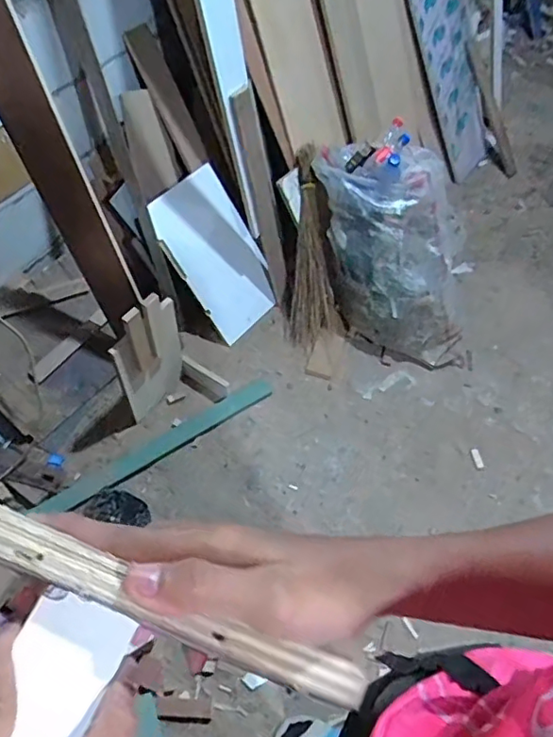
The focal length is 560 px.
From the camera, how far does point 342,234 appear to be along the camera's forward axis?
1690mm

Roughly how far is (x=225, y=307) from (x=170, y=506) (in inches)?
26.49

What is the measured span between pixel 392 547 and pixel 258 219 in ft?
5.331

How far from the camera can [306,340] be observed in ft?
6.113

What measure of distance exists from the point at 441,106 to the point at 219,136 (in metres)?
1.043

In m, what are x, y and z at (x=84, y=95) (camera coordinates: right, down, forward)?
(-0.538, -0.765, 1.565)

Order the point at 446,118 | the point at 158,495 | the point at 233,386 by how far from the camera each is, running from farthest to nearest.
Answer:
the point at 446,118
the point at 233,386
the point at 158,495

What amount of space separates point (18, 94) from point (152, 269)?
644 millimetres

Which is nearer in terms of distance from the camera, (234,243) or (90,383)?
(90,383)

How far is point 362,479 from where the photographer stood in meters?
1.605

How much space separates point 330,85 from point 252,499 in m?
1.418

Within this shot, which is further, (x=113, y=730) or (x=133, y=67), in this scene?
(x=133, y=67)

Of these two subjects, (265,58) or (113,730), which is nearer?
(113,730)

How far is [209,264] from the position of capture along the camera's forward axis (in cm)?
180.1

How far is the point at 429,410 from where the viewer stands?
1.714 m

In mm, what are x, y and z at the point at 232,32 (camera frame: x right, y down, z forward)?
(-122, -934, 1550)

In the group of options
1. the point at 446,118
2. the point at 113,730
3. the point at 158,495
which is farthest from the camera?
the point at 446,118

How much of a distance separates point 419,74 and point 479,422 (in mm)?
1420

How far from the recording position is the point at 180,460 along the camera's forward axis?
162.8cm

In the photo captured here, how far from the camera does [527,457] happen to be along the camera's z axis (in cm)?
162.7

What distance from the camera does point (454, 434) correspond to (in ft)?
5.489

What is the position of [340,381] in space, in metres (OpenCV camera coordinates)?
(0.204, 0.041, 1.788)

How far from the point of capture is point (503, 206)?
2.233 meters
